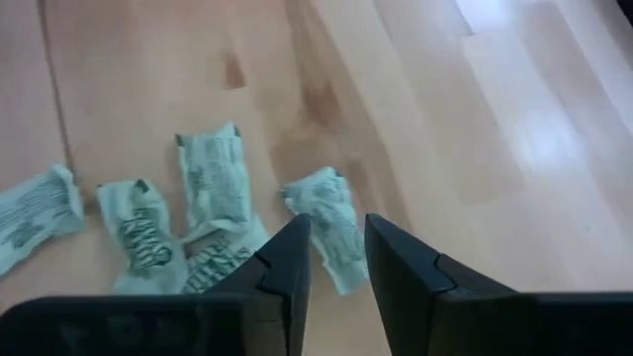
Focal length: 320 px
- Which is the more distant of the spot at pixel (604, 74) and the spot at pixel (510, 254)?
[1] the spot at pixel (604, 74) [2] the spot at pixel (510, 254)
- 1
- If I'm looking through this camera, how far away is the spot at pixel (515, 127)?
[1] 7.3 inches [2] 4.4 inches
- 1
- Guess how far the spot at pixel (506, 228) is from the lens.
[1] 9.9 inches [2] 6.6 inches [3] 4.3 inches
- 2
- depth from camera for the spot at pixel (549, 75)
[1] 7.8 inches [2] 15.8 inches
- 1
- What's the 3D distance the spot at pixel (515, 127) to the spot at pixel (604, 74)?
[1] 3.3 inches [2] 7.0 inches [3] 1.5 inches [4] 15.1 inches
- 1
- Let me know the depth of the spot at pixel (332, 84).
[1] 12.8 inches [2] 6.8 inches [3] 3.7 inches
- 2
